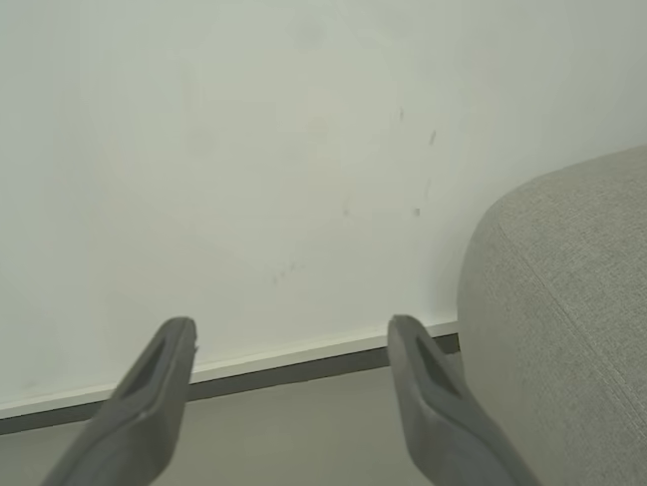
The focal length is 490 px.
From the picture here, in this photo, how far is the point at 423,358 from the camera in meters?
0.097

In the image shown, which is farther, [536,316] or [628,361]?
[536,316]

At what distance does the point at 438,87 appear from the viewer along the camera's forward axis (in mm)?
555

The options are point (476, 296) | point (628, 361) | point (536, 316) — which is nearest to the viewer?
point (628, 361)

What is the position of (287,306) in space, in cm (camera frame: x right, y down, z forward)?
(-5.2, 9.2, 69.2)

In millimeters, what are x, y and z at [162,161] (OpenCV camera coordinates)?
(-196, -99, 592)

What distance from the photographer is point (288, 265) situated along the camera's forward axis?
0.659m

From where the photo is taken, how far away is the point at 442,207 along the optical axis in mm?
620

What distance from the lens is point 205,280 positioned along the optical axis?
670 mm

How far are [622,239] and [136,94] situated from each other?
499 mm

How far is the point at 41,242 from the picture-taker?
0.643 meters

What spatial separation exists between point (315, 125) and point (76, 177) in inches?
11.98

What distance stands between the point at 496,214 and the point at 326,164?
219mm

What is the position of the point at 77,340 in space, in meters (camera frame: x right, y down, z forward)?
(-0.378, 0.150, 0.721)

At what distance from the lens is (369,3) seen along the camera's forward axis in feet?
1.691

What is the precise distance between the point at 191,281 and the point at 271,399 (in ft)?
0.743

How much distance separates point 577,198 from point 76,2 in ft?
1.719

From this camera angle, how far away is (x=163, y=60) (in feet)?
1.768

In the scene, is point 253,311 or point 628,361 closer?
point 628,361

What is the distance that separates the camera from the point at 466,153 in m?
0.589

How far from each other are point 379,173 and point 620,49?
284mm

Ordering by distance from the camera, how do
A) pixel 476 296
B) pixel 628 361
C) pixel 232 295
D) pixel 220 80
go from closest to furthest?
pixel 628 361 < pixel 476 296 < pixel 220 80 < pixel 232 295

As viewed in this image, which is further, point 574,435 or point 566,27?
point 566,27
